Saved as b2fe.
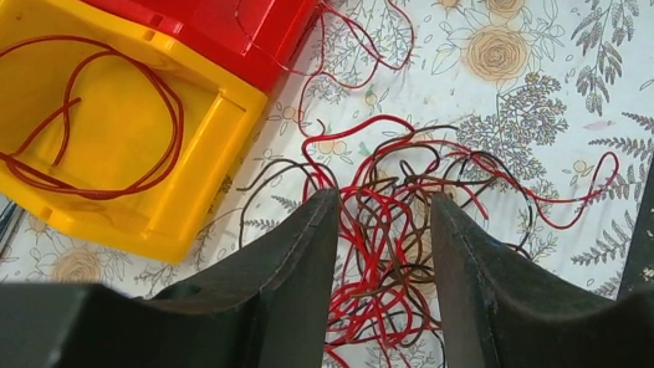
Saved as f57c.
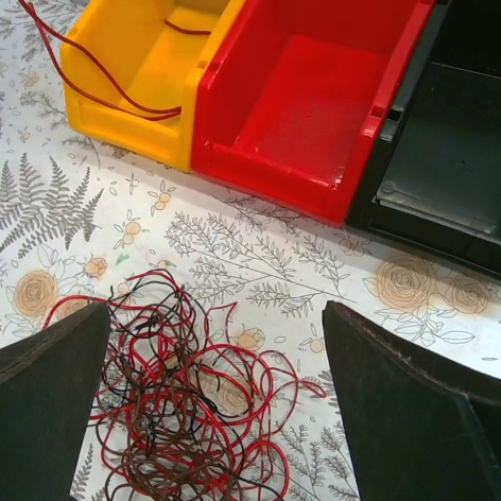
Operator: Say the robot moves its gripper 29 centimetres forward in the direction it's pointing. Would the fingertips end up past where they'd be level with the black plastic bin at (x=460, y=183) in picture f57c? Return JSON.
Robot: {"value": true}
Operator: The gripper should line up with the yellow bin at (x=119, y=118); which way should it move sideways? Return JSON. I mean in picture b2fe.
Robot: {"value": "left"}
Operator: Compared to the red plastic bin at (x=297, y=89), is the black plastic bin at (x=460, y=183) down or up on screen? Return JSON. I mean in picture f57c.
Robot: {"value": "down"}
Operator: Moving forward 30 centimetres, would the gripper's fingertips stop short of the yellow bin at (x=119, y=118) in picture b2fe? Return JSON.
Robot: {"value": false}
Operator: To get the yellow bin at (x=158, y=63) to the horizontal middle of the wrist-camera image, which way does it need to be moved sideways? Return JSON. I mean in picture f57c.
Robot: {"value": "right"}
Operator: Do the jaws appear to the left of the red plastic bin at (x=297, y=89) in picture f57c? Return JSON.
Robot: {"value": true}
